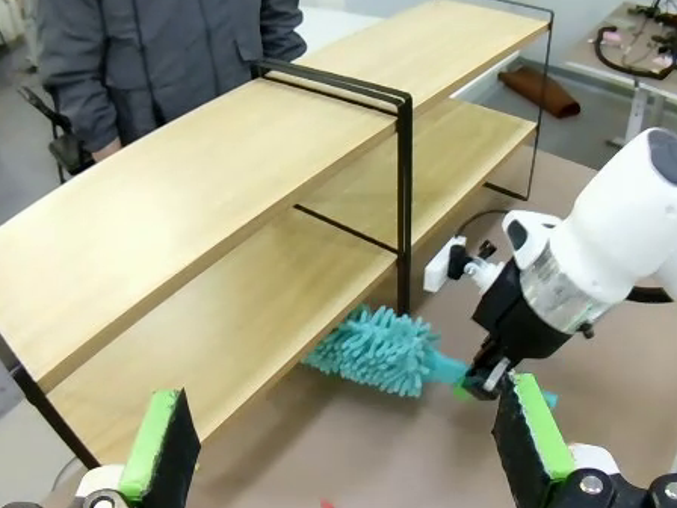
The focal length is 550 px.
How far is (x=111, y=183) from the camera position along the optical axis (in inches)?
18.03

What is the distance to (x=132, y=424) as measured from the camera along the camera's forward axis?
0.48 metres

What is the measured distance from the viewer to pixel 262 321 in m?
0.57

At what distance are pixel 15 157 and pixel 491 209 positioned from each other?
3130 mm

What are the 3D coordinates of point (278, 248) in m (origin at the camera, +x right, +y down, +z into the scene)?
(-0.072, -0.006, 0.657)

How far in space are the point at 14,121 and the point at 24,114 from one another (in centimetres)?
10.6

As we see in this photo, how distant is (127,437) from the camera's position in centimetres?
46.7

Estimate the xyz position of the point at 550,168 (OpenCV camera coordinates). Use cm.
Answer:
(42.6, -17.2, 103.6)

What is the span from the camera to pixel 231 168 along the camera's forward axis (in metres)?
0.46

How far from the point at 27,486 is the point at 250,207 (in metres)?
1.52

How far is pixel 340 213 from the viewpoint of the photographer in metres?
0.70

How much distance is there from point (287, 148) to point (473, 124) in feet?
1.60

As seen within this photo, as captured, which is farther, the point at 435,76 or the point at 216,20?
the point at 216,20

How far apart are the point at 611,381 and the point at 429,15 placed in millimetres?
583

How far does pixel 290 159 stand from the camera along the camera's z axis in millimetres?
463

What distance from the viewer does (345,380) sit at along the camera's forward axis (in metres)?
0.70

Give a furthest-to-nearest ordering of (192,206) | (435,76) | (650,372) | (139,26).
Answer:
(139,26) → (650,372) → (435,76) → (192,206)

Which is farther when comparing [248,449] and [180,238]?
[248,449]

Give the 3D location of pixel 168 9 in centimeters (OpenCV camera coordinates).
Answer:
(-28.0, -40.1, 81.2)

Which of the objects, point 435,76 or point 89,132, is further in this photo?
point 89,132

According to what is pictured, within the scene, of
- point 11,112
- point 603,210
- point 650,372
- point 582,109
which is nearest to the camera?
point 603,210

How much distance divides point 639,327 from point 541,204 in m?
0.31

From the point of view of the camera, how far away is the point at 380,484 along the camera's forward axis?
0.58 metres
